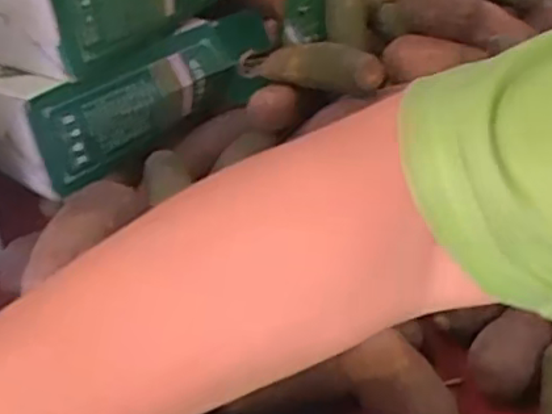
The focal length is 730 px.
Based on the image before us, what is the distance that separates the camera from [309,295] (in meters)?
0.23

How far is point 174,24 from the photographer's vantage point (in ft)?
3.00

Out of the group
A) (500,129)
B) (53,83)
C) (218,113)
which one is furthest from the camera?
(218,113)

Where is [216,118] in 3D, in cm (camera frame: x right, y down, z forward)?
(-8.1, -12.1, 100.2)

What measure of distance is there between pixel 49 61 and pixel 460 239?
692 mm

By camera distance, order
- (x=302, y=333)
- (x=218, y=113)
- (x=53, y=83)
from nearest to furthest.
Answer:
(x=302, y=333) → (x=53, y=83) → (x=218, y=113)

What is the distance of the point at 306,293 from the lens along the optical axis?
0.741ft

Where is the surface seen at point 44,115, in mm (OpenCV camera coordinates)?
(-253, -102, 815)

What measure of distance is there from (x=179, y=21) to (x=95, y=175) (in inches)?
8.63

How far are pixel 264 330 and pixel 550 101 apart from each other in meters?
0.11

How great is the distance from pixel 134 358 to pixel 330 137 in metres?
0.09

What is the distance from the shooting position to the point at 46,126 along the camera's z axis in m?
0.82

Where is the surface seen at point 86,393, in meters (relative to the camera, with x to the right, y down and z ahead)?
(-0.053, 0.052, 0.216)

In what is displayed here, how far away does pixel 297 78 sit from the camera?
936mm

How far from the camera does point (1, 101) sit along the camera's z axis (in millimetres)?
829

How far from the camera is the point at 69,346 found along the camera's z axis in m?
0.21

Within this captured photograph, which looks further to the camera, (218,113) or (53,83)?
(218,113)

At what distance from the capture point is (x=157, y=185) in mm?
887

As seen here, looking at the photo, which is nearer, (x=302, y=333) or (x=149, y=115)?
(x=302, y=333)

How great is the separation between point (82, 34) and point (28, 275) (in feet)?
0.86

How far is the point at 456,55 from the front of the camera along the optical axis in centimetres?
90.0

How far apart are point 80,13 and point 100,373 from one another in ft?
2.13
